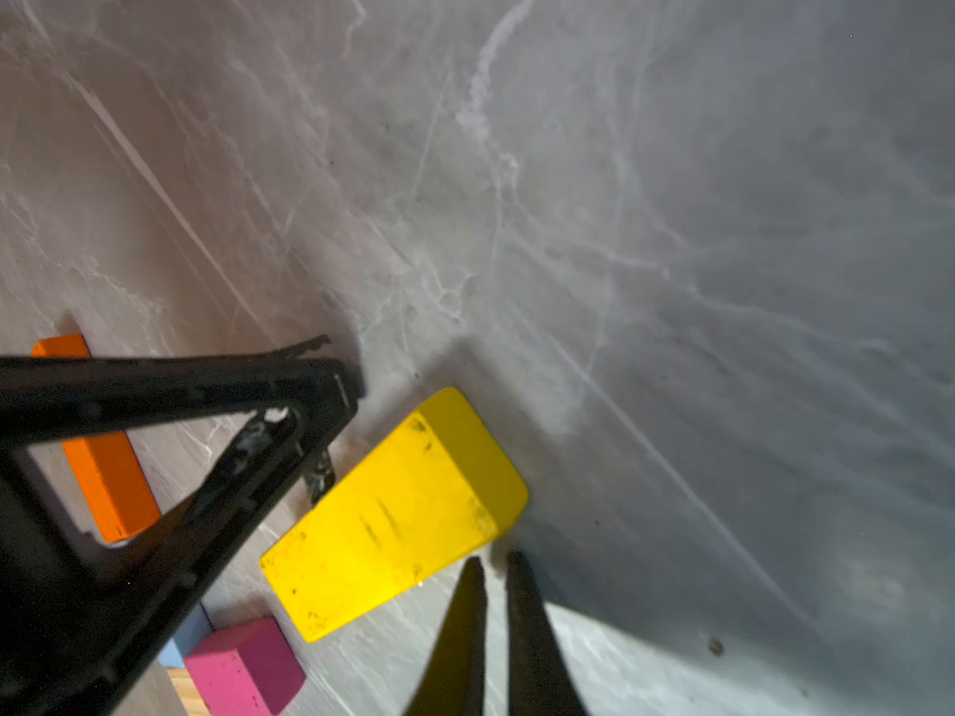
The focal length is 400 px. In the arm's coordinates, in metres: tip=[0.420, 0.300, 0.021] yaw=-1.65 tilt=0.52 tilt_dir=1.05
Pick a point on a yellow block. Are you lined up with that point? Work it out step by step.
Yellow block: at (435, 496)
Where the gripper would land: (499, 578)
Offset right in the picture ≈ -0.009 m
Offset up in the picture ≈ 0.024 m
Picture right, in the arm's axes = (cos(yaw), sin(yaw)) = (cos(-1.65), sin(-1.65)) = (-0.079, -0.997)
Picture up, in the arm's axes = (-sin(yaw), cos(yaw)) = (0.997, -0.079)
Move = offset right × picture right + offset up × picture up = -0.009 × (-0.079, -0.997) + 0.024 × (0.997, -0.079) = (0.025, 0.007) m
New position = tip + move = (0.420, 0.300) + (0.025, 0.007) = (0.445, 0.307) m
Distance to move = √(0.025² + 0.007²) = 0.026 m
Lined up (within 0.02 m)? 0.026 ≥ 0.02, so no
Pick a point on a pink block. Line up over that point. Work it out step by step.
Pink block: at (244, 669)
Where the gripper would land: (499, 578)
Offset right in the picture ≈ -0.100 m
Offset up in the picture ≈ -0.071 m
Picture right, in the arm's axes = (cos(yaw), sin(yaw)) = (cos(-1.65), sin(-1.65)) = (-0.079, -0.997)
Picture up, in the arm's axes = (-sin(yaw), cos(yaw)) = (0.997, -0.079)
Move = offset right × picture right + offset up × picture up = -0.100 × (-0.079, -0.997) + (-0.071) × (0.997, -0.079) = (-0.063, 0.105) m
New position = tip + move = (0.420, 0.300) + (-0.063, 0.105) = (0.357, 0.405) m
Distance to move = √((-0.063)² + 0.105²) = 0.122 m
Lined up to begin with (within 0.02 m)? 0.122 ≥ 0.02, so no
